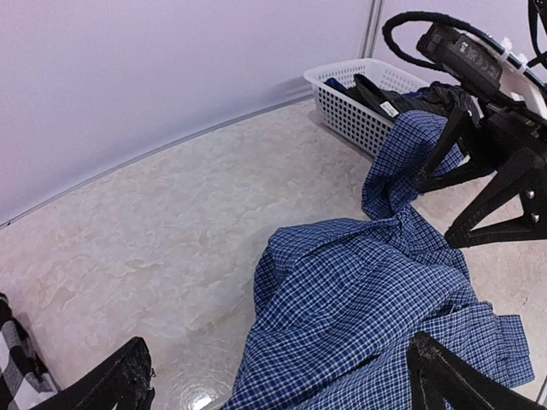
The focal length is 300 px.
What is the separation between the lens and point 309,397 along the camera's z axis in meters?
0.18

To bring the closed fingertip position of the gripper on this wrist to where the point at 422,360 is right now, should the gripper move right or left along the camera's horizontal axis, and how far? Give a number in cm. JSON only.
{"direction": "right", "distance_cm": 4.7}

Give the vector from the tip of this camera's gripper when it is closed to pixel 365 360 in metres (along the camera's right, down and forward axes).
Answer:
(0.065, 0.063, 0.099)

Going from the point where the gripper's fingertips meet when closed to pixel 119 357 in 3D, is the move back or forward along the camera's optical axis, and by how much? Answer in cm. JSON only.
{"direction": "back", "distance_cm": 1.8}

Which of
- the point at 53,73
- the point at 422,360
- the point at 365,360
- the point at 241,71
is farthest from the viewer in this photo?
the point at 241,71

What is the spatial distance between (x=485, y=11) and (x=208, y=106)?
0.64 m

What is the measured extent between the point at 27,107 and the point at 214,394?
0.47 m

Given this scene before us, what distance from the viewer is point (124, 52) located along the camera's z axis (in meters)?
0.39

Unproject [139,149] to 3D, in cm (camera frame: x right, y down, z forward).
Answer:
(-25.3, -10.5, 52.3)

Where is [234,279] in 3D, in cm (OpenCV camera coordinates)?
(-4.8, 8.9, 35.5)

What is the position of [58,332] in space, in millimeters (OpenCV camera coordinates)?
(-262, 154, 278)

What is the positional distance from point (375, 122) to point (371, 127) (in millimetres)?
19

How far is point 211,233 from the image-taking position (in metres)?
0.40

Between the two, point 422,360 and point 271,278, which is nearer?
point 422,360

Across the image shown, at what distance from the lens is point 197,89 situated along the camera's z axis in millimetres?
522

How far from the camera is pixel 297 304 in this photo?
0.24 m

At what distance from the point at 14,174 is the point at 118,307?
1.009 ft

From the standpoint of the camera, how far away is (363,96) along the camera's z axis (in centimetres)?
45.5

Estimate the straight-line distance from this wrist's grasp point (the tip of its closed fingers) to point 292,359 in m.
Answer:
0.12

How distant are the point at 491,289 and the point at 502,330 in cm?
7.3

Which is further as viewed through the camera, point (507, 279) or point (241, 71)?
point (241, 71)

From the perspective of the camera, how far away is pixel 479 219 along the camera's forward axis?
15.7 cm

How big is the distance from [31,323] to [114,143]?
33.1cm

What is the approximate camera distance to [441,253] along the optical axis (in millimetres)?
352

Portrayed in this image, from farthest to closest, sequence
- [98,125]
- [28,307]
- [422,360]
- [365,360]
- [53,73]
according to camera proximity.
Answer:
[98,125] → [53,73] → [28,307] → [365,360] → [422,360]

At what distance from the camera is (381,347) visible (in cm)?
19.6
